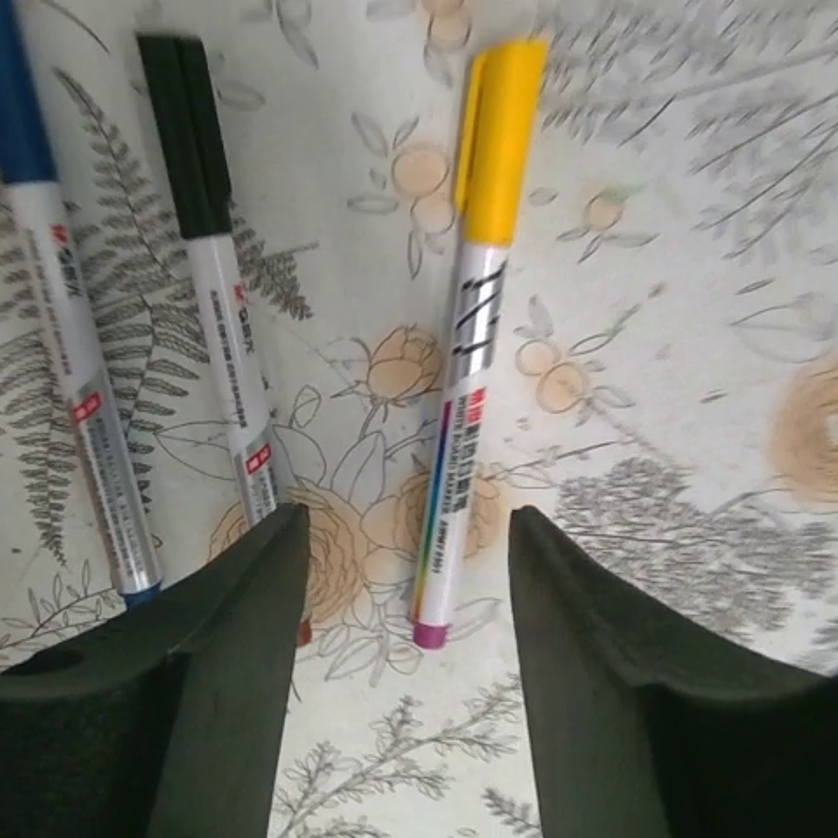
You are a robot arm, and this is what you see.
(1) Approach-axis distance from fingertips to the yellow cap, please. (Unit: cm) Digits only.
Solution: 6.9
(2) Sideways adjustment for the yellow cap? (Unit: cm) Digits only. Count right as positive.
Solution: 1.9
